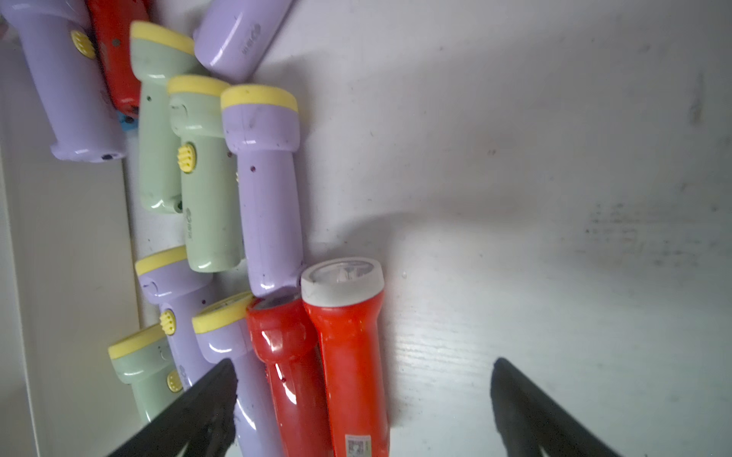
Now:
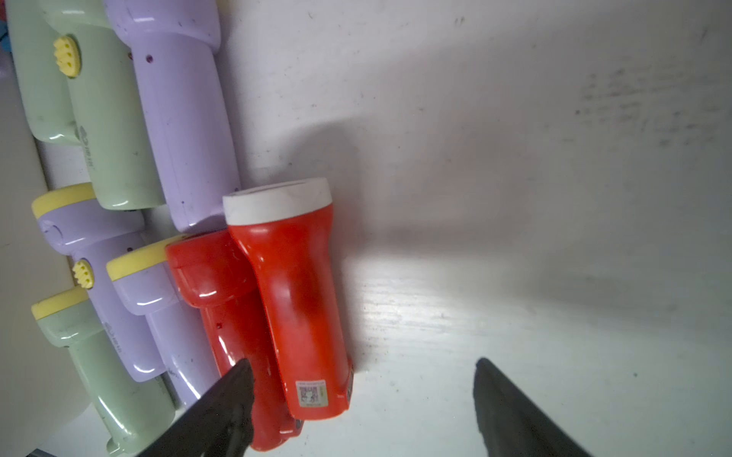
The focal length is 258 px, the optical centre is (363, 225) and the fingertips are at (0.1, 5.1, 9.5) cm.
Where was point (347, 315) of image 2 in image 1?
[387, 375]
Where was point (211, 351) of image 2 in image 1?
[272, 401]
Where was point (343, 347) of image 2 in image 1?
[384, 405]
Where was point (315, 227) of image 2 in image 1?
[371, 309]
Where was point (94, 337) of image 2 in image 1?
[156, 374]
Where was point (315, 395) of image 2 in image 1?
[361, 448]
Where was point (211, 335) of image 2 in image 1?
[274, 387]
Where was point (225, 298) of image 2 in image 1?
[292, 356]
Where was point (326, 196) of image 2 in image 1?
[380, 283]
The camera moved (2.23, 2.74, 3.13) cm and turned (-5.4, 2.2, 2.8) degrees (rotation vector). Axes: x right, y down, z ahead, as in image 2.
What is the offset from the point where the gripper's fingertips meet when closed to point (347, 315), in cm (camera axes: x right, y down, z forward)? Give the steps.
In image 1: (387, 375)
Lens distortion: small
Without the rotation = (387, 375) rotated by (5.4, -2.2, -2.8) degrees = (382, 343)
Shift in x = 382 − 347 = 35 px
Pixels from centre = 382 − 363 = 19 px
Depth = (focal length × move right − pixels from centre × move ahead) / shift = (258 × 2.23 − 19 × 3.13) / 35 = (575.34 − 59.47) / 35 = 515.87 / 35 = 14.7 cm
Right of the camera ≈ -1.0 cm
Down from the camera ≈ 4.8 cm
From the fingertips = (right, down, depth) − fingertips = (-1.0, 4.8, 14.7) − (0.1, 5.1, 9.5) = (-1.1, -0.3, 5.2) cm
Between the fingers? no
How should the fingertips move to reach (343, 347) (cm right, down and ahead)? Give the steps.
In image 1: (384, 405)
Lens distortion: small
Without the rotation = (384, 405) rotated by (5.4, -2.2, -2.8) degrees = (381, 370)
Shift in x = 381 − 343 = 38 px
Pixels from centre = 381 − 363 = 18 px
Depth = (focal length × move right − pixels from centre × move ahead) / shift = (258 × 2.23 − 18 × 3.13) / 38 = (575.34 − 56.34) / 38 = 519 / 38 = 13.7 cm
Right of the camera ≈ -1.1 cm
Down from the camera ≈ 6.0 cm
From the fingertips = (right, down, depth) − fingertips = (-1.1, 6.0, 13.7) − (0.1, 5.1, 9.5) = (-1.2, 0.9, 4.2) cm
Between the fingers? no
